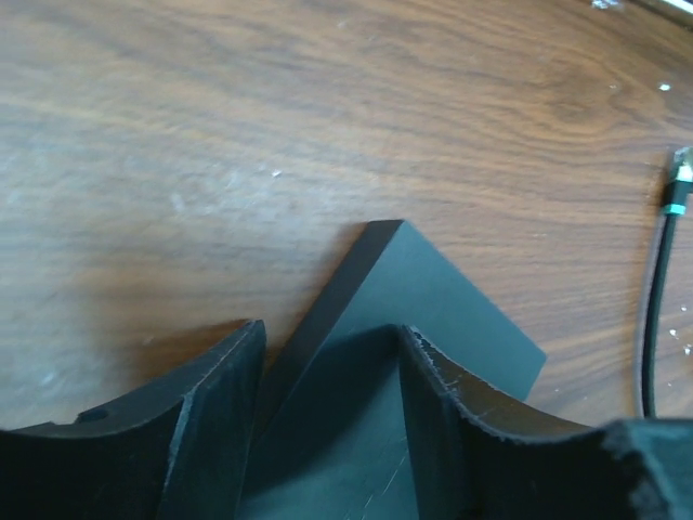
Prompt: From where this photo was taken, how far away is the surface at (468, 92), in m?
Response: Close to 0.191 metres.

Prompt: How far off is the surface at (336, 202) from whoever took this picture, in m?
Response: Its depth is about 0.165 metres.

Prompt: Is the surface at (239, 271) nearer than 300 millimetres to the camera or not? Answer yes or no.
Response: Yes

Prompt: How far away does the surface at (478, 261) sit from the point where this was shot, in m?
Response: The camera is 0.199 metres from the surface at (478, 261).

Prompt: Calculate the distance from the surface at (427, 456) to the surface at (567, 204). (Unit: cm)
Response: About 17.9 centimetres apart.

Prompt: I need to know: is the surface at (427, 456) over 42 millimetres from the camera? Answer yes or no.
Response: Yes

